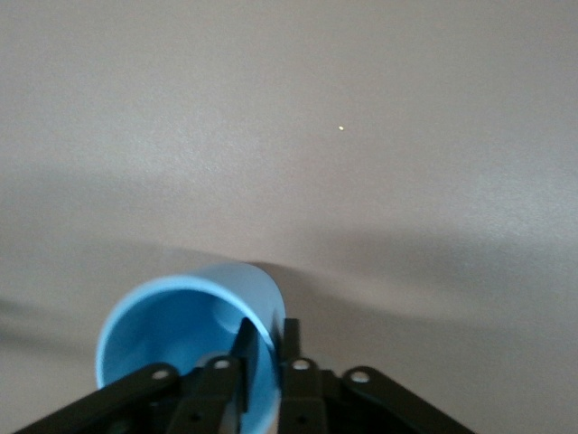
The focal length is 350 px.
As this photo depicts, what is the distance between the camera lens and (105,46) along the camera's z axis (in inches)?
9.48

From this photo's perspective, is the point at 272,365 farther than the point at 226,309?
No

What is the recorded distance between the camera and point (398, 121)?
0.754ft

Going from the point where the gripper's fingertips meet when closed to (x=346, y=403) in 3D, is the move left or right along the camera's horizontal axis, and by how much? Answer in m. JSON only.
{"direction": "right", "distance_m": 0.027}

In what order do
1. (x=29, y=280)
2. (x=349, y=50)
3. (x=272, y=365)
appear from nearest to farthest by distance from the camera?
(x=272, y=365) → (x=349, y=50) → (x=29, y=280)

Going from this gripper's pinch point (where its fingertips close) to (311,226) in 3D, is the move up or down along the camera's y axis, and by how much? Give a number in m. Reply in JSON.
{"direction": "up", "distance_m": 0.058}

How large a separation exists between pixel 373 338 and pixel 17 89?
0.305 metres

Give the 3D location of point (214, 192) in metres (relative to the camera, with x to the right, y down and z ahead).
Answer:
(-0.053, -0.020, 0.241)

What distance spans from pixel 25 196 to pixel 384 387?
0.898 feet

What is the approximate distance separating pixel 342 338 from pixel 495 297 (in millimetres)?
106

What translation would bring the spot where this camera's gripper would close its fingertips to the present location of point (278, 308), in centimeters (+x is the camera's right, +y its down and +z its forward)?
(0.2, -0.8, 5.2)

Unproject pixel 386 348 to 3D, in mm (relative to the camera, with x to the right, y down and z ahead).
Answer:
(65, 88, 240)

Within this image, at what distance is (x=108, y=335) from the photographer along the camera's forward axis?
0.144 m

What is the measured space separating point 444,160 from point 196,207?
0.170m

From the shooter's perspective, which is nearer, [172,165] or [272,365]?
[272,365]

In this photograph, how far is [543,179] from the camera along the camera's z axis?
226mm

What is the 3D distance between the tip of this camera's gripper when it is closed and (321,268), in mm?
86

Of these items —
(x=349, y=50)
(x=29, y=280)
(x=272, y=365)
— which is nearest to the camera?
(x=272, y=365)

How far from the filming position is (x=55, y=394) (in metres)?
0.259

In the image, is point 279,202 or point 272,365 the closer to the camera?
point 272,365

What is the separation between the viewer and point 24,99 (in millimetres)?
247

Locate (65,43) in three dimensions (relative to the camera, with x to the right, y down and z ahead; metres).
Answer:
(-0.158, -0.124, 0.243)

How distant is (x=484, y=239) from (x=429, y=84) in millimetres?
108

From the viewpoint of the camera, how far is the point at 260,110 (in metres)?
0.236

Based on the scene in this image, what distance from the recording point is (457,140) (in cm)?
22.8

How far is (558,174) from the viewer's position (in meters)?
0.225

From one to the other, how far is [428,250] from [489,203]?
0.050 m
